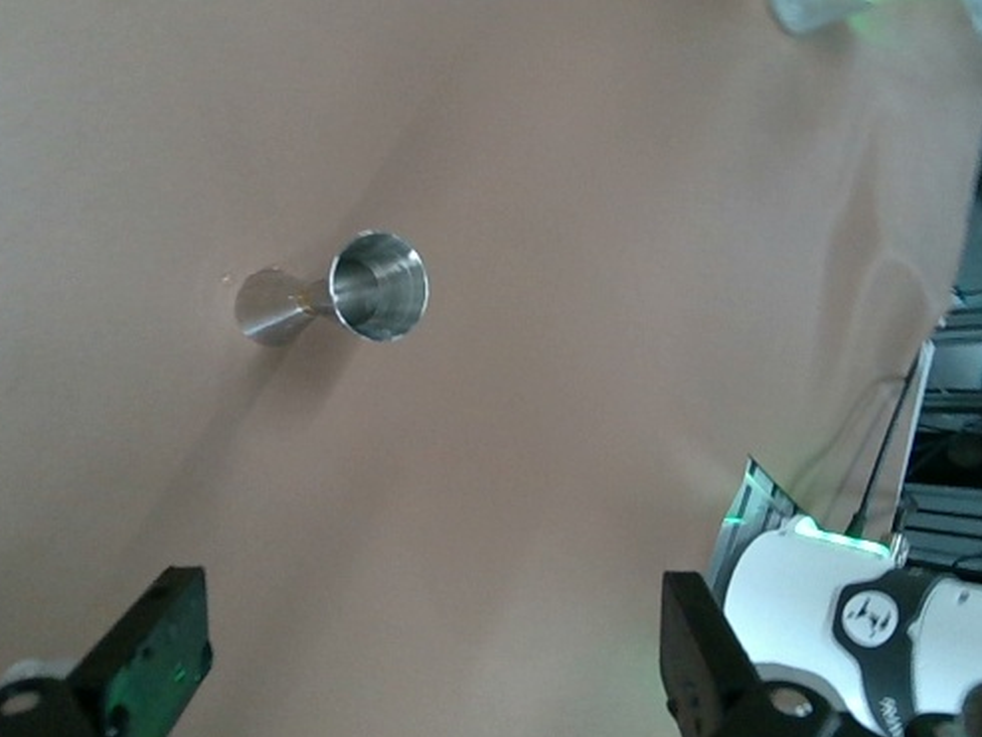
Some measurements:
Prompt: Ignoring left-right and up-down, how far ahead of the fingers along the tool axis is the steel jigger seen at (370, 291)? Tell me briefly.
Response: 19.7 cm along the approach axis.

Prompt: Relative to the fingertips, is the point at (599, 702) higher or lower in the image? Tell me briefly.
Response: The point at (599, 702) is lower in the image.

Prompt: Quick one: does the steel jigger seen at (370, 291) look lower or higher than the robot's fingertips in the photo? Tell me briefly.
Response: In the photo, the steel jigger seen at (370, 291) appears higher than the robot's fingertips.

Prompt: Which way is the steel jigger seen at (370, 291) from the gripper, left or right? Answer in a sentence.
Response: That's left.

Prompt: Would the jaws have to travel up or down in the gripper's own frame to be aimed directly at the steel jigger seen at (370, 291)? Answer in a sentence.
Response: The gripper should go up.

